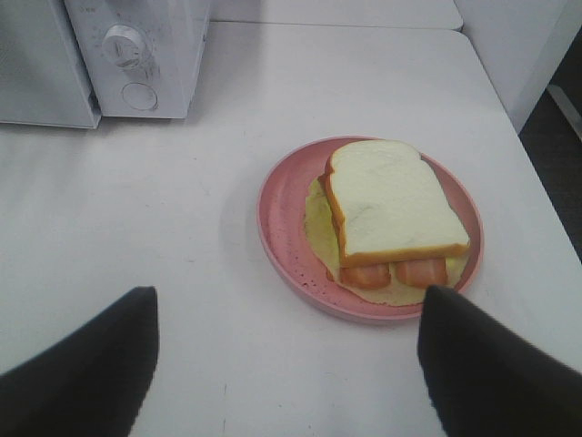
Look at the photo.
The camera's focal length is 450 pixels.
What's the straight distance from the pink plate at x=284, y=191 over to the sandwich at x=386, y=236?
12 cm

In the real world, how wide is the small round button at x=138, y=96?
4 cm

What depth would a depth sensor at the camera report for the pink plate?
45 cm

